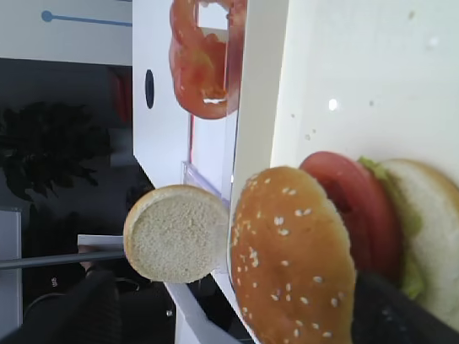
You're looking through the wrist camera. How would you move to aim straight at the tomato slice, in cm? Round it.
Right by 4cm and up by 1cm.
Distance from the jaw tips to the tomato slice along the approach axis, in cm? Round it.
Approximately 4cm.
